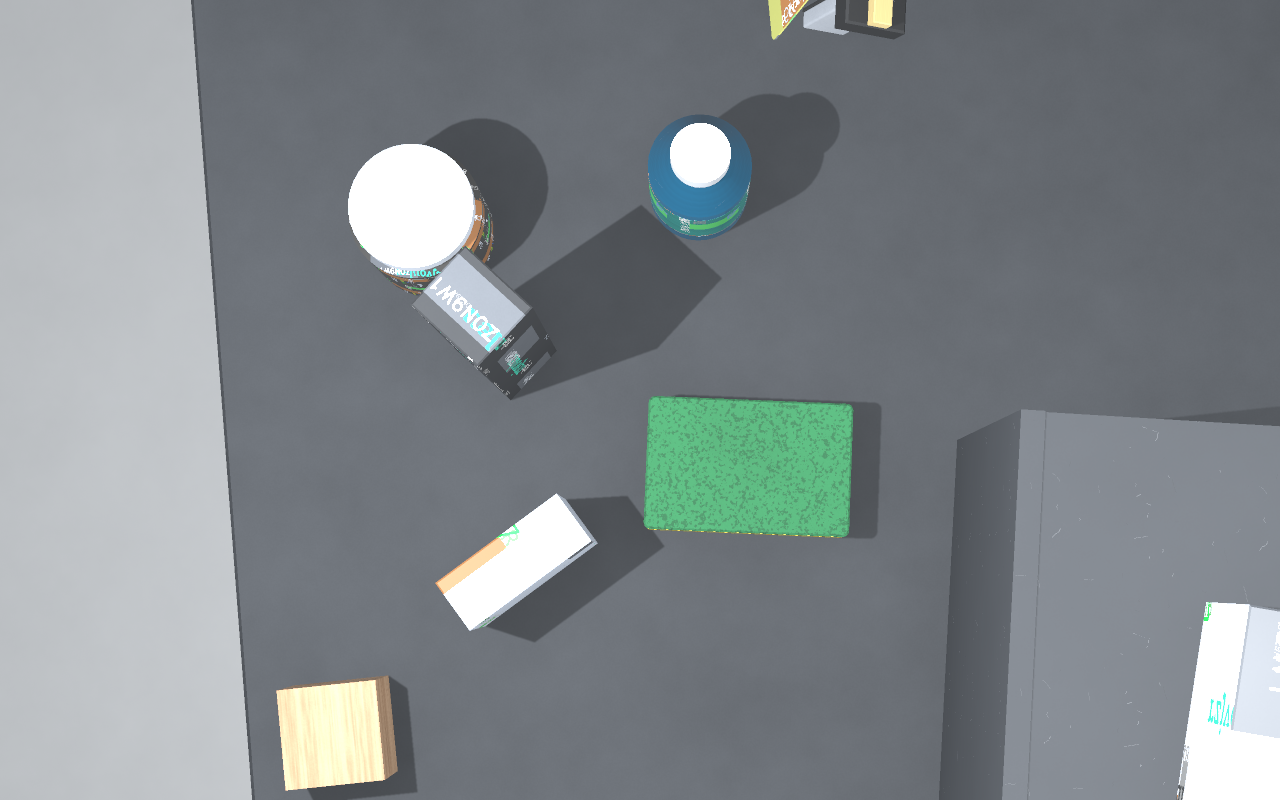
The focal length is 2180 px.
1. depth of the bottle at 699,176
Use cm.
107.5 cm
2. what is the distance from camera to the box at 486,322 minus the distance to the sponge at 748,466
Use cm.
-15.7 cm
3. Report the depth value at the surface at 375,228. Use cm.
108.6 cm
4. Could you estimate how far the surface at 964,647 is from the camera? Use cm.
109.2 cm
